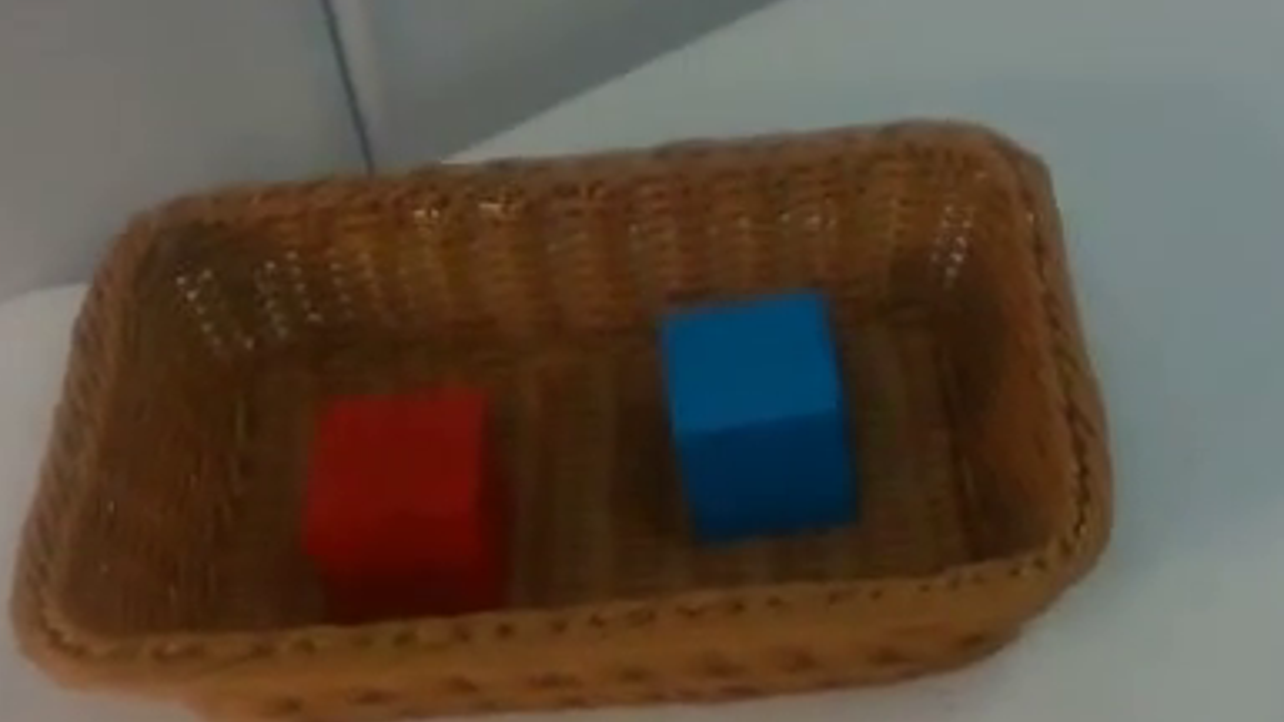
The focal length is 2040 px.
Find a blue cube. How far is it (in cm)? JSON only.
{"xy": [747, 366], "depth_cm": 58.8}
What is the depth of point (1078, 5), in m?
0.803
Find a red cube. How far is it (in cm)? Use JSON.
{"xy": [406, 523], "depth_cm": 56.0}
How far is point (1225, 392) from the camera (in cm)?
65.9
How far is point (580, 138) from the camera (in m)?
0.764
